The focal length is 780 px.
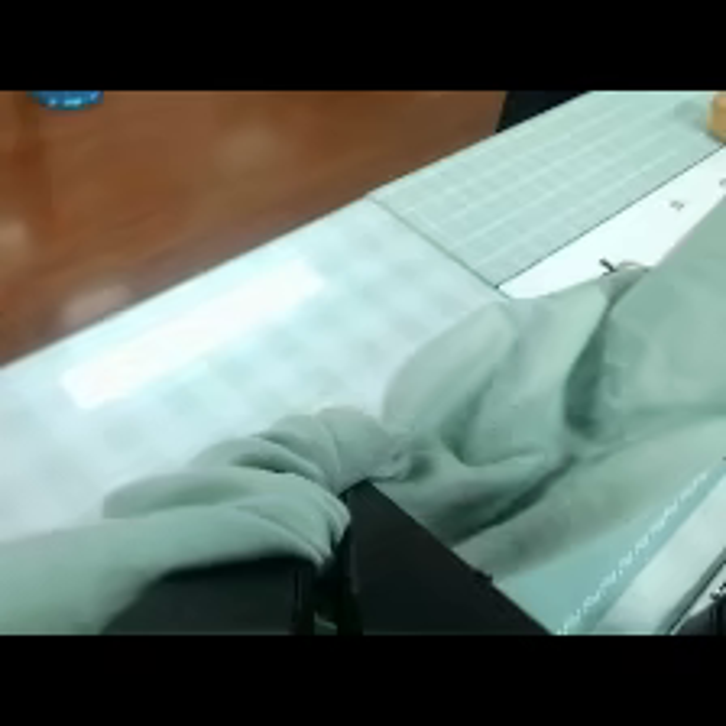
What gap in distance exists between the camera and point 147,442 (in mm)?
834

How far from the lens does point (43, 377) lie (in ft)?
2.85

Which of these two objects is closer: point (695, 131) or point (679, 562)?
point (679, 562)

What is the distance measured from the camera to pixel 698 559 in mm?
839

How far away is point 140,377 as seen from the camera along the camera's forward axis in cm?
89.0

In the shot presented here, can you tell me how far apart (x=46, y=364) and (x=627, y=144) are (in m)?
1.06

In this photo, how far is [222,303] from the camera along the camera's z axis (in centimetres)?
98.6

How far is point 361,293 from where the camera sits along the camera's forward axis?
3.397ft

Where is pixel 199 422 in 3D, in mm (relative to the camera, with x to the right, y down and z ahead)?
(-153, 53, 861)

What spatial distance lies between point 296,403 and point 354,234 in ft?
1.06

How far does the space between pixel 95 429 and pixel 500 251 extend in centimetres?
62.5

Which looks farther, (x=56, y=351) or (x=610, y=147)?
(x=610, y=147)

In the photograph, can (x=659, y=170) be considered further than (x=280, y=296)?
Yes

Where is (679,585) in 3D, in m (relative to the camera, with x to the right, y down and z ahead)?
(0.357, 0.220, 0.815)

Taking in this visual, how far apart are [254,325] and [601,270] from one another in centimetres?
52.5

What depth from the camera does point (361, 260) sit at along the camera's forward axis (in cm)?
107.9

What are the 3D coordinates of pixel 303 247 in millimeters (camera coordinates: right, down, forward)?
(-49, -177, 1078)

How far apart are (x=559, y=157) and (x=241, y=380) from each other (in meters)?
0.74

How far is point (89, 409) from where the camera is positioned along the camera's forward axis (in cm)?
84.9

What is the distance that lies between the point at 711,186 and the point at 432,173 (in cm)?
49.8

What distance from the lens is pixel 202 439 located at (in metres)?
0.85
